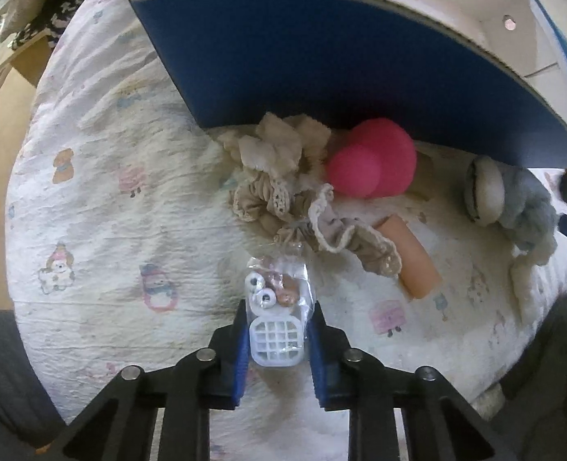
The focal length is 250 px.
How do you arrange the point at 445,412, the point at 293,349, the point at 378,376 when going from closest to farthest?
the point at 445,412
the point at 378,376
the point at 293,349

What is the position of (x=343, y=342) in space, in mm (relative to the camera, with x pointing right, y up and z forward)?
(24, -45, 92)

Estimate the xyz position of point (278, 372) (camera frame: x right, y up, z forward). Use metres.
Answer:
(-0.002, -0.072, 0.115)

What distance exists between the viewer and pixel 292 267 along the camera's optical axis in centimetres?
11.9

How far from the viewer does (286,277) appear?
116mm

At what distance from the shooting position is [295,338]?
0.10 m

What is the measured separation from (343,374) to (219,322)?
70mm

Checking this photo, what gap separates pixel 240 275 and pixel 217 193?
0.05 m

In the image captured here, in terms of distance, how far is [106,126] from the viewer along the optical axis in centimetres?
14.5

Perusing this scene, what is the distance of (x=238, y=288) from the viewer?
0.410 ft

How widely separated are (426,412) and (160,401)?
0.08m

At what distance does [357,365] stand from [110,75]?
0.28m

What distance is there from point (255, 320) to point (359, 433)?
0.220ft

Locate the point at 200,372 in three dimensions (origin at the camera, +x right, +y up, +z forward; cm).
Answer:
(-2.8, -4.7, 7.1)

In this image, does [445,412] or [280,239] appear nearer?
[445,412]

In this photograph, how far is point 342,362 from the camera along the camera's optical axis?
79 millimetres

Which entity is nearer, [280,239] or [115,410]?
[115,410]

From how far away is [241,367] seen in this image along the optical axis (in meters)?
0.08

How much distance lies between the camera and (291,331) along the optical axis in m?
0.10

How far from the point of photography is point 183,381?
0.07 meters

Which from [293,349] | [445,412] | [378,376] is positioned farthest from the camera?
[293,349]
